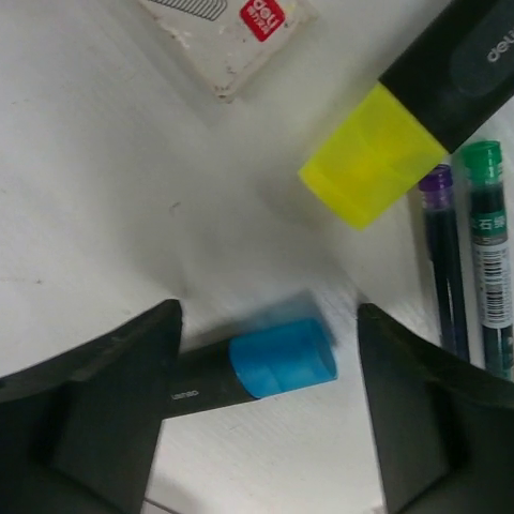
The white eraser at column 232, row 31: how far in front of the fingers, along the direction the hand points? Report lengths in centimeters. The white eraser at column 232, row 31 is 2.3 centimeters ahead.
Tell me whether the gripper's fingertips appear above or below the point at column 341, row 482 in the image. In the image, the gripper's fingertips are above the point at column 341, row 482.
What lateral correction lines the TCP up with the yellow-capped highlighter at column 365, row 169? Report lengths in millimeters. Looks like 27 millimeters right.
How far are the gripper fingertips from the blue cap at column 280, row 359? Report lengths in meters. About 0.017 meters from the blue cap at column 280, row 359.
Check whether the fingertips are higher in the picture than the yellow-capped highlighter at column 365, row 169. No.
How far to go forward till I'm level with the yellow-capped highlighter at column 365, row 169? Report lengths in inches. 0.2 inches more.
